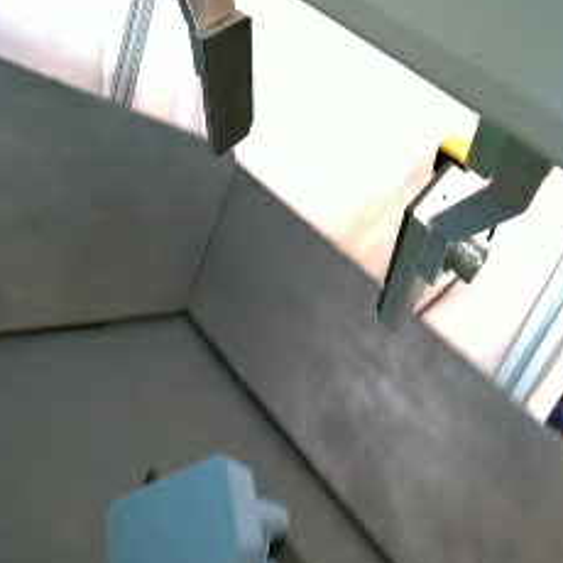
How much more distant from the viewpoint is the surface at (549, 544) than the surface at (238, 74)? About 23.1 cm.
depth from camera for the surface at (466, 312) About 55.1 cm.
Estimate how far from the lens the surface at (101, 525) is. About 27.8 cm.
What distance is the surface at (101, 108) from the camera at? About 45.9 cm.
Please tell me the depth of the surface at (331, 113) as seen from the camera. About 69.0 cm.
